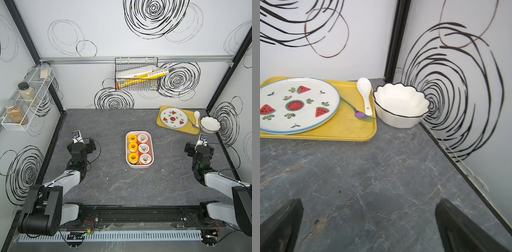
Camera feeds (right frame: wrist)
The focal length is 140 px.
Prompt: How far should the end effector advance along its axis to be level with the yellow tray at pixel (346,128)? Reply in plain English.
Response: The fingertips would draw level with the yellow tray at pixel (346,128) after a forward move of 0.212 meters.

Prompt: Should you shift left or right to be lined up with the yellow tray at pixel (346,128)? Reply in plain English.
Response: The lateral correction needed for the yellow tray at pixel (346,128) is to the left.

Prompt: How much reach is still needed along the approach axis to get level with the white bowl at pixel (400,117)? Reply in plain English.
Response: For the fingertips to be even with the white bowl at pixel (400,117), the arm must advance 0.213 meters.

